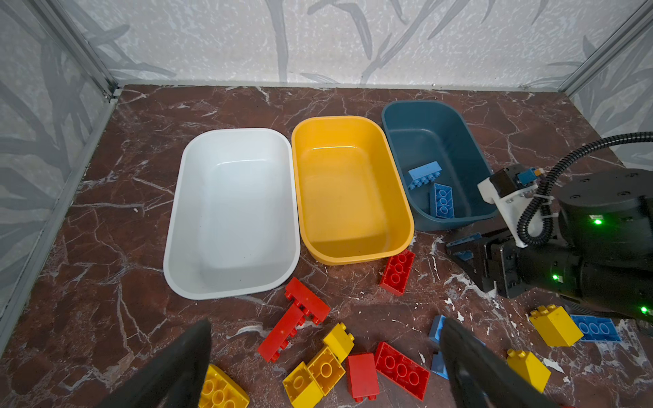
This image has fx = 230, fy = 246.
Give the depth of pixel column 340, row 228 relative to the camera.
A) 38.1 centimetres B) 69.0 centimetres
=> A
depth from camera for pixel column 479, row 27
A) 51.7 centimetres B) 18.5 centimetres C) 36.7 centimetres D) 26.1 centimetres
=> A
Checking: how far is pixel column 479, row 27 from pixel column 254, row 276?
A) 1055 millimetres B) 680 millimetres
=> B
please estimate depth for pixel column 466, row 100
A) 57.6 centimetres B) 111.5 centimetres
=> A
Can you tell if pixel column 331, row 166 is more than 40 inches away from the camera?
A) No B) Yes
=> A
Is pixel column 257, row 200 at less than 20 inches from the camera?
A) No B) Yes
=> B
